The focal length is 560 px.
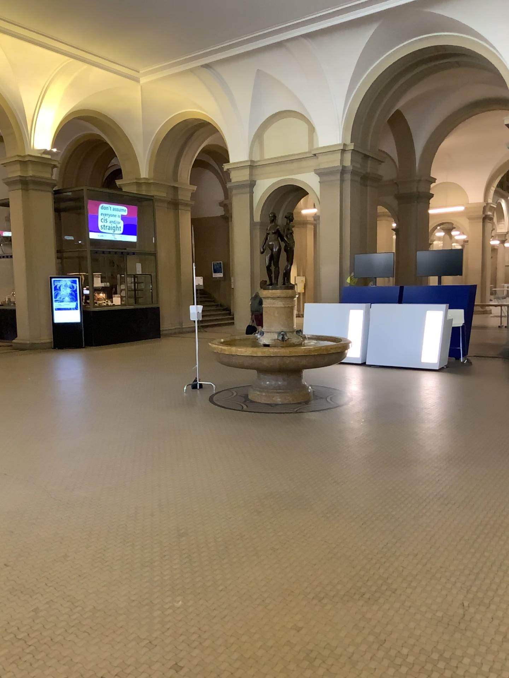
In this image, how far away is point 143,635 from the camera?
2.55 meters

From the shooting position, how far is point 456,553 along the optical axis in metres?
3.25

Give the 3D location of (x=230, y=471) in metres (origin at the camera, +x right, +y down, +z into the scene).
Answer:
(-0.19, 1.17, 4.70)

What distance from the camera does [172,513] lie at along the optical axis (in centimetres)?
388

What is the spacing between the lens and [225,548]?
337cm

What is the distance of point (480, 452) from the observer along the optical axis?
4.96 metres

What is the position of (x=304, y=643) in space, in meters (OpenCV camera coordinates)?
(0.23, 1.38, 2.48)

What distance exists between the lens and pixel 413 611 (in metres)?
2.69

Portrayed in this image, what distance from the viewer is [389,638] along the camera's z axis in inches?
98.7

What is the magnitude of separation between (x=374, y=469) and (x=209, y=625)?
2.40m

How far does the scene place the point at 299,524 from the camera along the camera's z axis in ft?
12.1

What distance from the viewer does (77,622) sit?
2658 millimetres

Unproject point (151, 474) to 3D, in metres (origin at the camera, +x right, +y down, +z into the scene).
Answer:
(-0.84, 1.18, 4.65)

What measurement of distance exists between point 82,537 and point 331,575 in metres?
1.57
